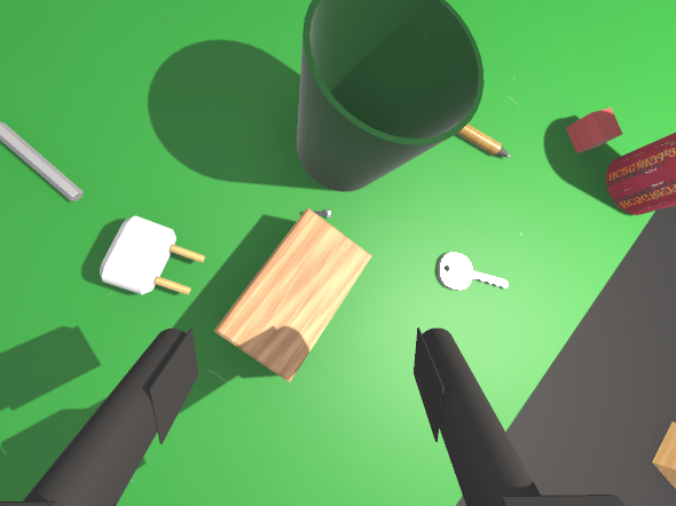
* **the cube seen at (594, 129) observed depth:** 12 in
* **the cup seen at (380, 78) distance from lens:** 9 in
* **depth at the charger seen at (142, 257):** 8 in
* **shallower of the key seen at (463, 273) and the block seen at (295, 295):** the block
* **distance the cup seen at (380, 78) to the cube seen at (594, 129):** 8 in
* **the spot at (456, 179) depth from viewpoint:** 11 in
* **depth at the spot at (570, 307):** 11 in
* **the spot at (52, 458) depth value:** 7 in
